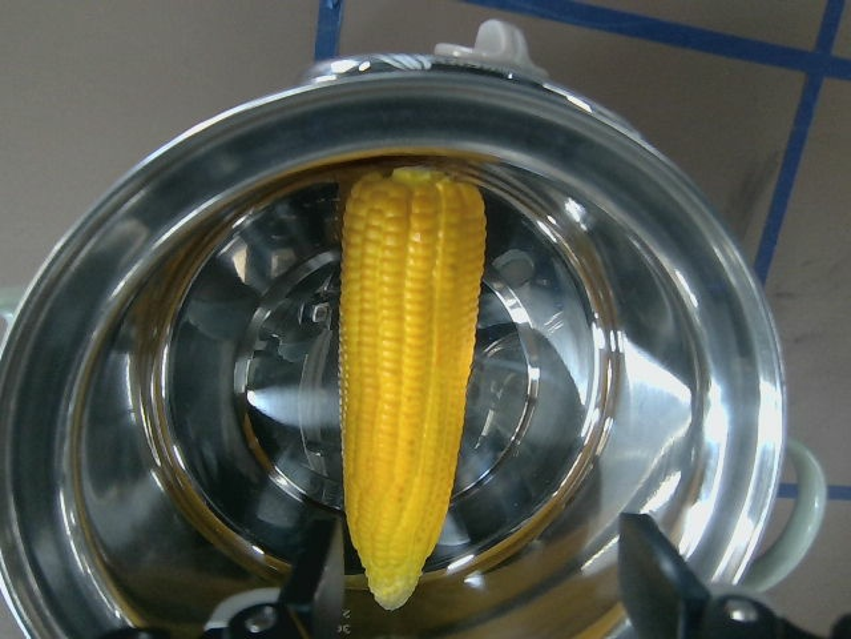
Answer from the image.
need to line up on the pot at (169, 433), how much each way
A rough figure will do. Spell it out.
Answer:
Left by eleven centimetres; up by one centimetre.
What is the remaining forward travel for the fingers to reach the pot? A rough figure will do. Spell it out.
Answer:
Seven centimetres.
